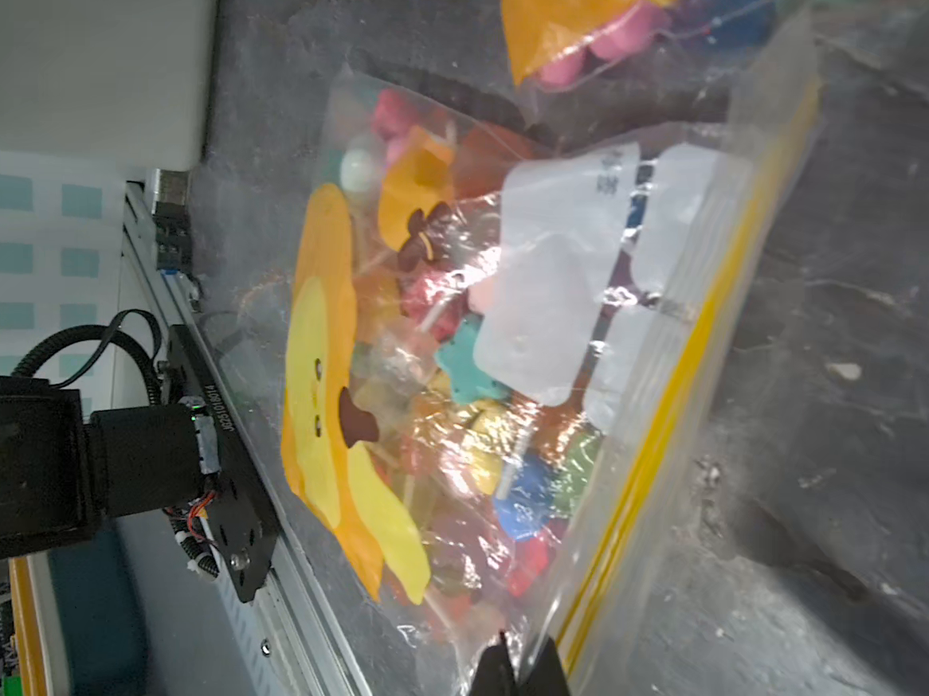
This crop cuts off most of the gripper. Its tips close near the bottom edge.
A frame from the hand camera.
The ziploc bag near column 520, row 289: how far above or below the gripper axis, as the wrist camera sees it? 48 mm up
what's the side-to-side gap from the fingers to the ziploc bag near column 520, row 289 1 mm right
Would the hand remain short of the ziploc bag near column 520, row 289 following a 96 mm forward move along its axis? Reply YES or NO. NO
